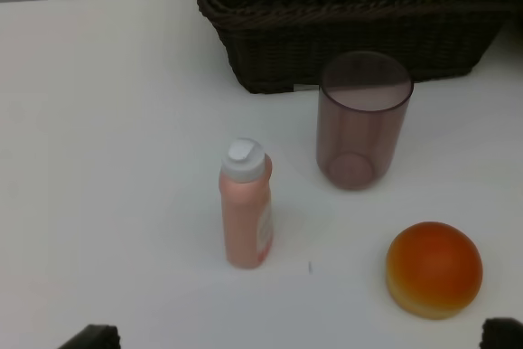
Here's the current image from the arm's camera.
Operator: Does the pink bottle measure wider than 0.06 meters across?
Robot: no
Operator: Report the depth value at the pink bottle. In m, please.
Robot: 0.352
